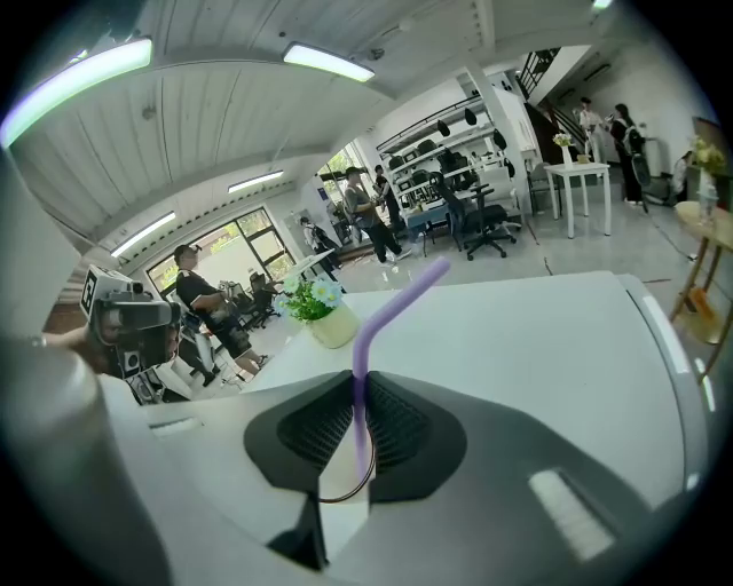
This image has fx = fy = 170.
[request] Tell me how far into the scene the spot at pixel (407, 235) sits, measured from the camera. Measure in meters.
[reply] 3.47 metres
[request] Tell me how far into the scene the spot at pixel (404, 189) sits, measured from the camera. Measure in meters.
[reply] 2.87 metres
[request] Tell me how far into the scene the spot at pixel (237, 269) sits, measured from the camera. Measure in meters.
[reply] 4.05 metres
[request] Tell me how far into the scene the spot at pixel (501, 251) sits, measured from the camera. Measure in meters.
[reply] 1.56 metres
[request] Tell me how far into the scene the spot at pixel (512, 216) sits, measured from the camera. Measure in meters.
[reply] 2.00 metres
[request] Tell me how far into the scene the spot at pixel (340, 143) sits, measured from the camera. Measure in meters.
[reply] 3.26 metres
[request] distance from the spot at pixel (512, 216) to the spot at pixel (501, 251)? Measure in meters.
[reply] 1.08 metres
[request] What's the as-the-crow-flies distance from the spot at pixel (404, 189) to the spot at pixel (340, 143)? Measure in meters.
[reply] 2.01 metres
